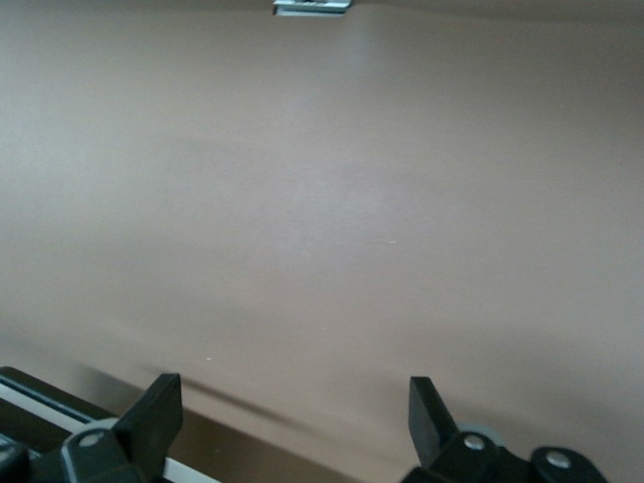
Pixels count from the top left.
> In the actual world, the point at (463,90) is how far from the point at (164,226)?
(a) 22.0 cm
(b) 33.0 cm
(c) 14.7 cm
b
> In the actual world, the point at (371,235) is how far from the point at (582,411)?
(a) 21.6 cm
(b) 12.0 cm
a
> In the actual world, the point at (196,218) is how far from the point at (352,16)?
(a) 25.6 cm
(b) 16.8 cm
a
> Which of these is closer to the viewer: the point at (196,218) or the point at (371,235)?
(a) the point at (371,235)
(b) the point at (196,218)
a
